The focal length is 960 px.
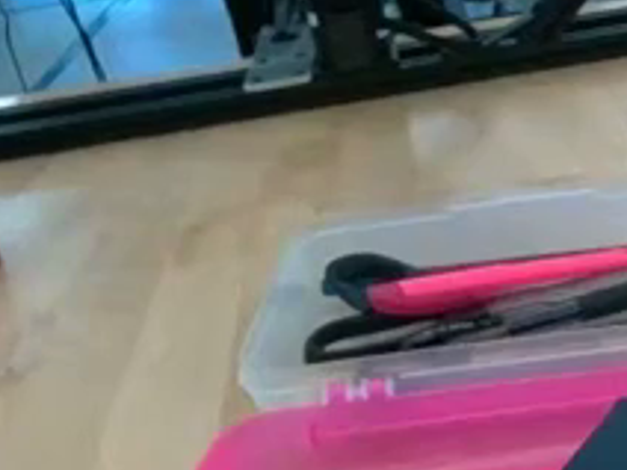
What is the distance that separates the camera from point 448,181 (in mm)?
588

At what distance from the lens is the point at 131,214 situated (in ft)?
2.11

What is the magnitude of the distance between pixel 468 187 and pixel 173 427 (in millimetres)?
237

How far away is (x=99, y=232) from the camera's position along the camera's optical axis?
2.067ft

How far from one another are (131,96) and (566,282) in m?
0.50

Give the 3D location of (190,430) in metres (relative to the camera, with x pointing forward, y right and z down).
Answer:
(0.417, -0.047, 0.080)

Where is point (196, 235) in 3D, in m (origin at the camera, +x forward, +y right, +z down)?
(0.593, -0.063, 0.000)

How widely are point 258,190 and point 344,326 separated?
0.778 feet

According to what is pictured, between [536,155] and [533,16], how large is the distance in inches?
7.81

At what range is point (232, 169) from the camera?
67.8 centimetres

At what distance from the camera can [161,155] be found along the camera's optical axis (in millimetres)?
739

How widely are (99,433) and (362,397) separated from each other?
139 mm

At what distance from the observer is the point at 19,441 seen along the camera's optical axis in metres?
0.44

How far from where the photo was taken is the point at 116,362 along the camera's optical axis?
1.584 ft

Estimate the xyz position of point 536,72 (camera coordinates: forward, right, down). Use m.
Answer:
(0.732, 0.173, -0.127)

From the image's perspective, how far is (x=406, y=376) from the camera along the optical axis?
0.34 m

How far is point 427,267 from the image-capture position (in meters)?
0.47
